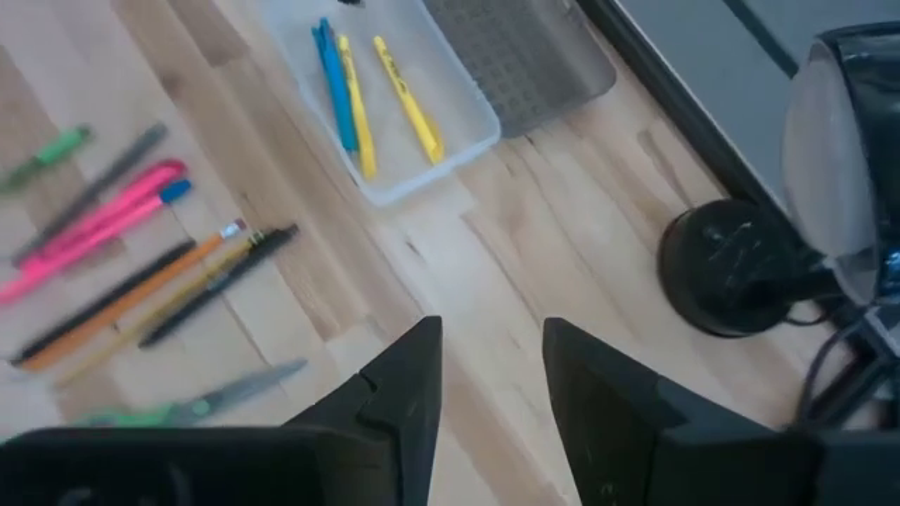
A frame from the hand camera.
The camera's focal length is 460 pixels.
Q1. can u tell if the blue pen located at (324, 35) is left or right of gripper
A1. Left, that's it.

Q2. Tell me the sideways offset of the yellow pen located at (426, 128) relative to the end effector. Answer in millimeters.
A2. Something like 34 millimeters left.

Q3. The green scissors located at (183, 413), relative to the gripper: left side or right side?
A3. Should be left.

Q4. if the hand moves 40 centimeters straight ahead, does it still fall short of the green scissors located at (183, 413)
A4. No.

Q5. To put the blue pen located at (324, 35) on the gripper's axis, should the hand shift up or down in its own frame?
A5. It's up.

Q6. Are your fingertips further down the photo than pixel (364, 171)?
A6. Yes.

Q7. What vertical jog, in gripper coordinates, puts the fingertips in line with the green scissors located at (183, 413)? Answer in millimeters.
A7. Go 172 millimeters down.

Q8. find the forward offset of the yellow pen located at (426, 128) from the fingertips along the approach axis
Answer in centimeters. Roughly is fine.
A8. Around 33 centimeters to go.

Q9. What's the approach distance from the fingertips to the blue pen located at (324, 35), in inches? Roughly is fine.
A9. Roughly 14 inches.

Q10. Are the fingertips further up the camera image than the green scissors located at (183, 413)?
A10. Yes.

